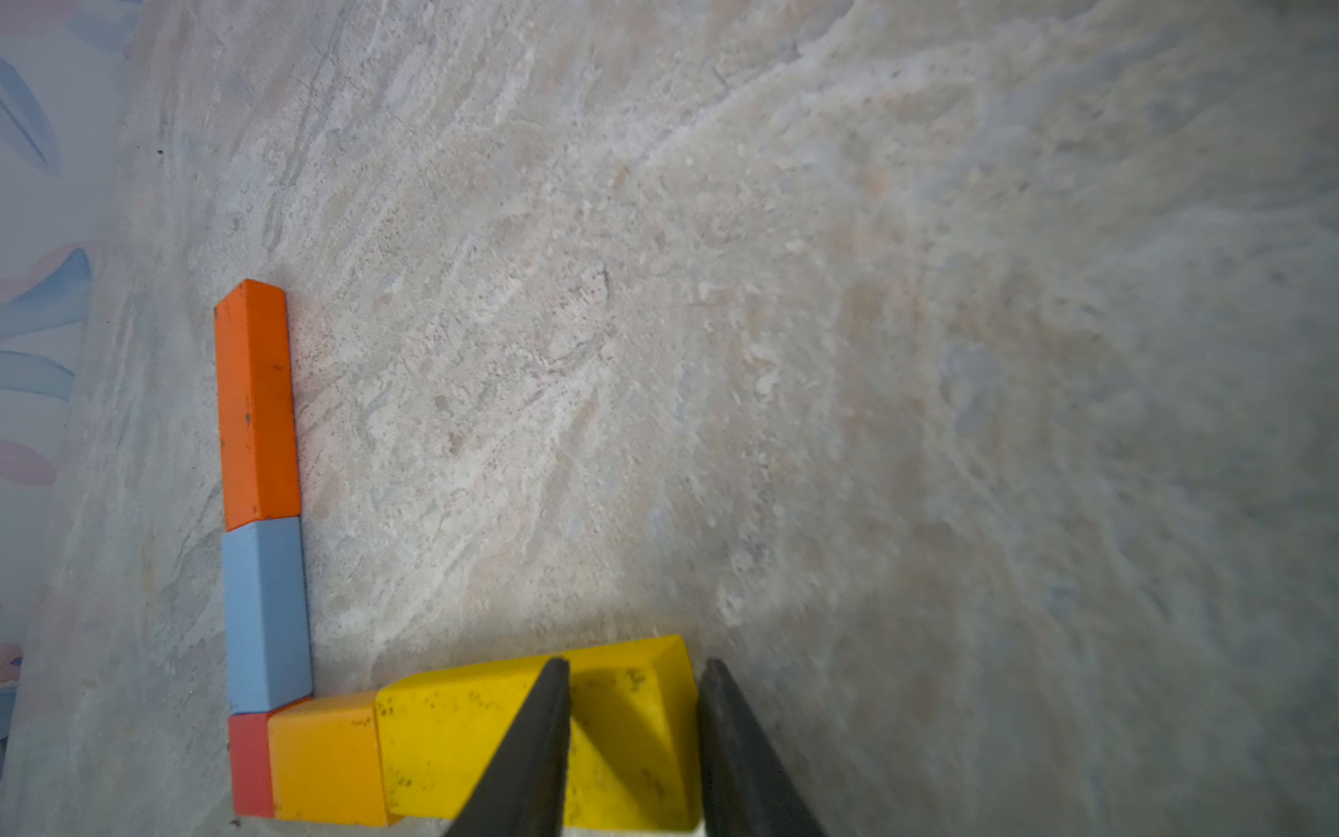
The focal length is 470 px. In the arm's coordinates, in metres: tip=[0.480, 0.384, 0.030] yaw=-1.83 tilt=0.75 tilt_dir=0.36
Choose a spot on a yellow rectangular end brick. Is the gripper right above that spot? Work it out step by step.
Yellow rectangular end brick: at (323, 734)
Going straight down, the gripper lands at: (642, 685)
Error right in the image: about -0.105 m
Error up in the image: about -0.032 m
Image right, in the arm's axes = (cos(yaw), sin(yaw)) = (cos(-1.83), sin(-1.83)) = (-0.256, -0.967)
Image up, in the arm's axes = (-sin(yaw), cos(yaw)) = (0.967, -0.256)
Move = error right * image right + error up * image up = -0.105 * (-0.256, -0.967) + (-0.032) * (0.967, -0.256) = (-0.004, 0.110) m
Target = tip + move = (0.480, 0.384) + (-0.004, 0.110) = (0.476, 0.494) m
Distance to move = sqrt((-0.004)^2 + 0.110^2) = 0.110 m
Lined up (within 0.02 m)? 0.110 >= 0.02, so no
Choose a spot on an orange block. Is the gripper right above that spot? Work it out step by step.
Orange block: at (258, 434)
Going straight down, the gripper lands at: (642, 685)
Error right in the image: about -0.158 m
Error up in the image: about 0.053 m
Image right, in the arm's axes = (cos(yaw), sin(yaw)) = (cos(-1.83), sin(-1.83)) = (-0.256, -0.967)
Image up, in the arm's axes = (-sin(yaw), cos(yaw)) = (0.967, -0.256)
Move = error right * image right + error up * image up = -0.158 * (-0.256, -0.967) + 0.053 * (0.967, -0.256) = (0.092, 0.139) m
Target = tip + move = (0.480, 0.384) + (0.092, 0.139) = (0.572, 0.523) m
Distance to move = sqrt(0.092^2 + 0.139^2) = 0.167 m
Lined up (within 0.02 m)? 0.167 >= 0.02, so no
